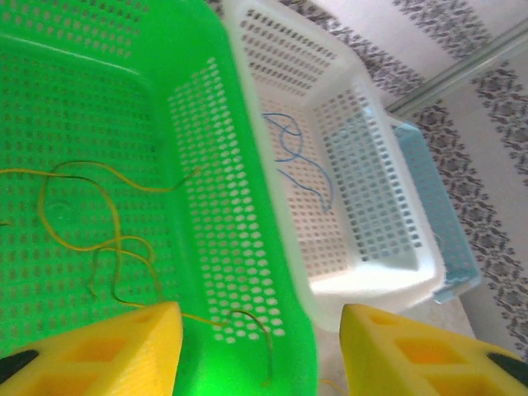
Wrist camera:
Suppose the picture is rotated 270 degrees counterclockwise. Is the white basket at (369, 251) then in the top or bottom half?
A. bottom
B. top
A.
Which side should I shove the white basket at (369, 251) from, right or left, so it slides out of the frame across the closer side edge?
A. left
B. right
A.
